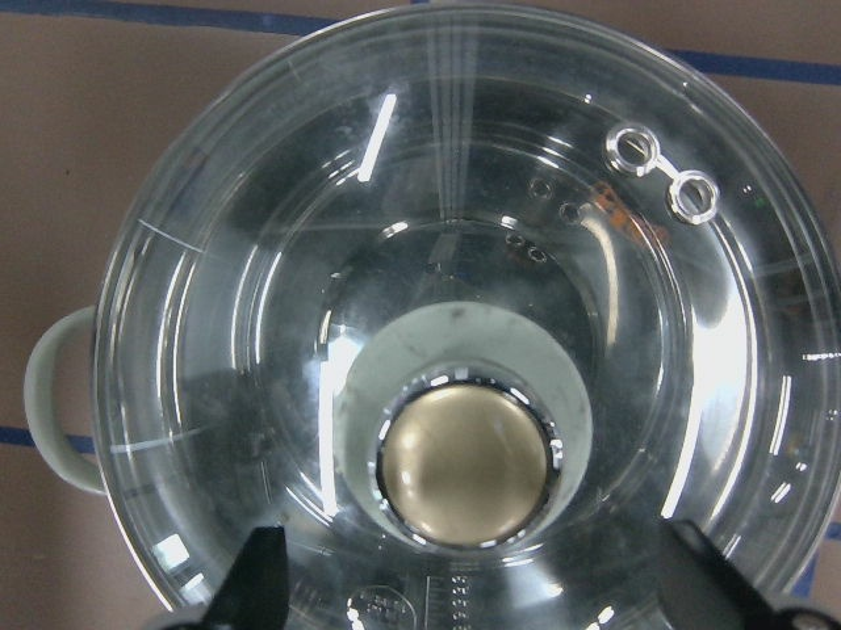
the on-screen vertical direction for getting the lid at (x=262, y=261) to the tan knob at (x=467, y=466) is down
Pushing the tan knob at (x=467, y=466) to the lid at (x=262, y=261) moves it, in depth from the camera, farther
The sideways direction that takes the gripper away from the lid at (x=262, y=261) is right.
If the robot picked up the lid at (x=262, y=261), it would carry it to the tan knob at (x=467, y=466) by moving it to the right in the frame.
